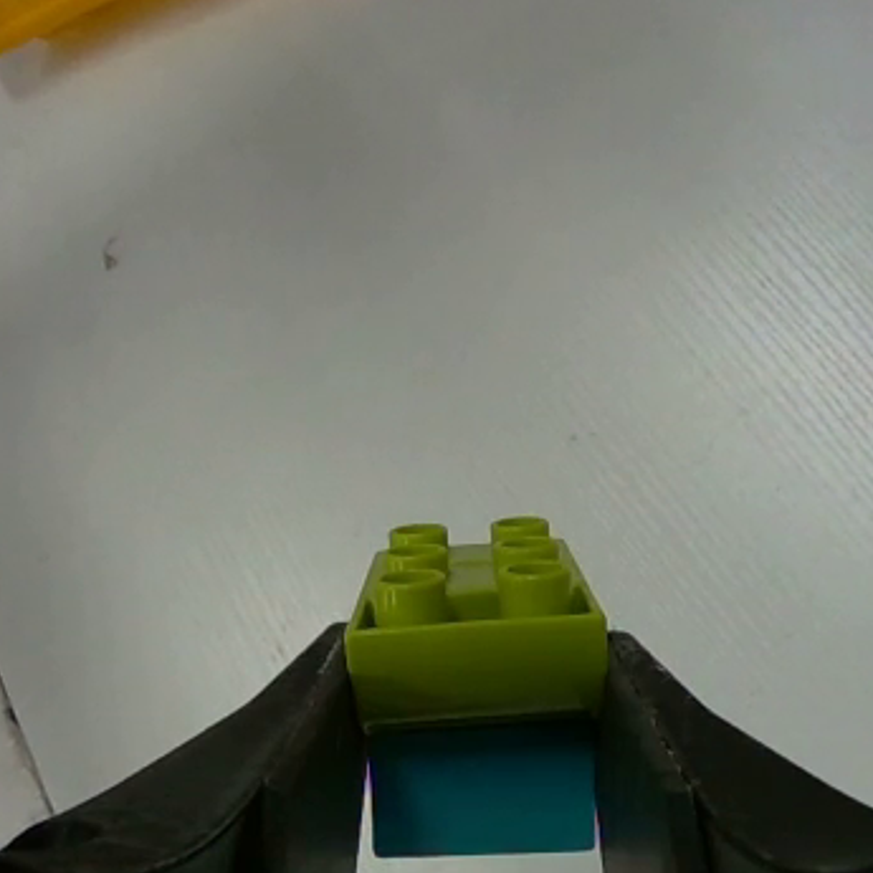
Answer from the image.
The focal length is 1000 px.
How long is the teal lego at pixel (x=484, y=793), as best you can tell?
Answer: Approximately 2.9cm.
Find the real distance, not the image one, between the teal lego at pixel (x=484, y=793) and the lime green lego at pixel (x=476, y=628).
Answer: Approximately 2.6cm.
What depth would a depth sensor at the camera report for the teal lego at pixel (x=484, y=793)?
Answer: Approximately 13.0cm.
